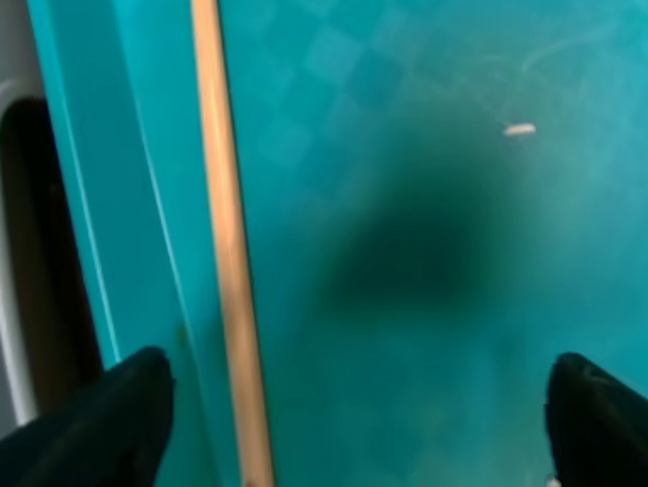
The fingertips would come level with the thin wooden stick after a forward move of 0.056 m.
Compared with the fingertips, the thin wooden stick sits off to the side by 0.034 m left.
